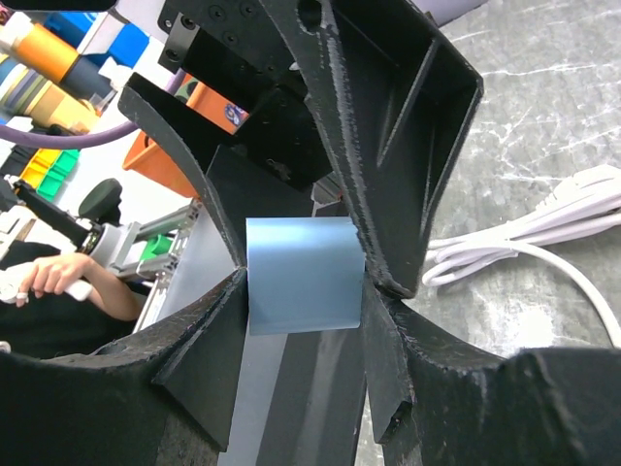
Q: Looking at this photo, would you say the spot at (52, 78) is nearer to the camera than the spot at (384, 283)? Write 1 for yes and 0 for no.
A: 0
Q: Give an estimate of the distance between the spot at (52, 78) and the spot at (145, 171). Report lengths in inches. No need to be exact.
A: ~80 inches
Q: How much distance separates the camera from the spot at (116, 400) (inches)? No need to be exact.
A: ~2 inches
Q: The spot at (145, 171) or the spot at (258, 423), farther from camera?
A: The spot at (145, 171)
Q: what depth is the spot at (471, 158) at
Report lengths in inches. No need to be exact.
A: ~16 inches
Q: Tell me the distance between the camera and the spot at (312, 128). Report lengths in inches. No need to be exact.
A: ~7 inches
Q: distance between the spot at (384, 283) and the spot at (471, 158) (inches)? No need to be exact.
A: ~13 inches
Q: If I drew a straight line from the spot at (312, 128) to the spot at (116, 400), how long would it be (inches)? No need to be exact.
A: ~5 inches
